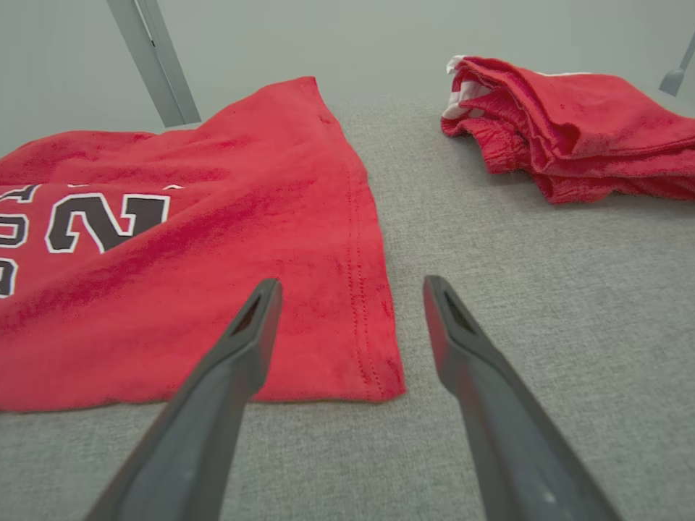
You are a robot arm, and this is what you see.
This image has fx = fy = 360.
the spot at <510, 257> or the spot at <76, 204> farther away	the spot at <76, 204>
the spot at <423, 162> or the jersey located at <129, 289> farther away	the spot at <423, 162>
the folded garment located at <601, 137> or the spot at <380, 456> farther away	the folded garment located at <601, 137>
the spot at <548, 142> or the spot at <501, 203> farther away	the spot at <501, 203>
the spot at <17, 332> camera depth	17.8 cm
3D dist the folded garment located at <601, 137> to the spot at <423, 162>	11.0 cm
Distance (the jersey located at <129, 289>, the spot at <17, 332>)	6.1 cm
